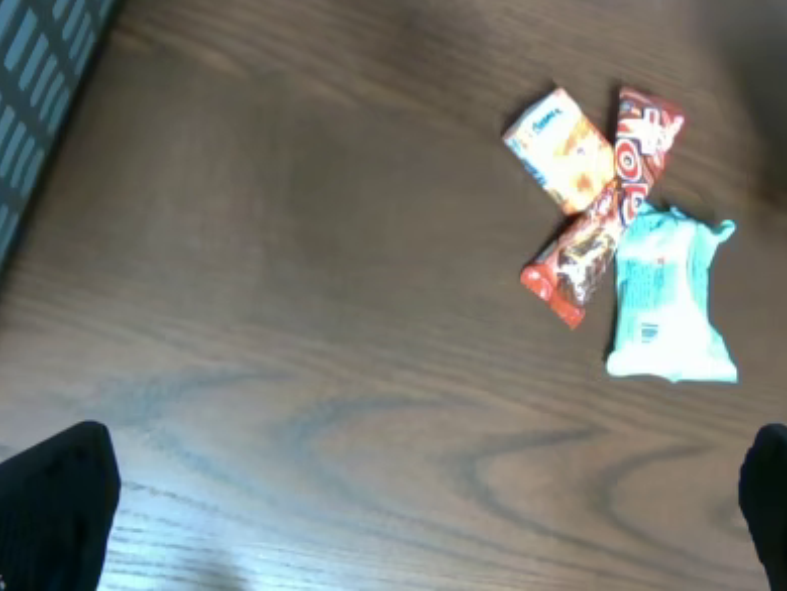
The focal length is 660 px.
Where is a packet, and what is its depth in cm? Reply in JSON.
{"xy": [668, 345], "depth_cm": 43.2}
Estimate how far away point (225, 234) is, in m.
0.408
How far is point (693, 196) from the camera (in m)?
0.493
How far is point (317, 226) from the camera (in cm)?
42.2
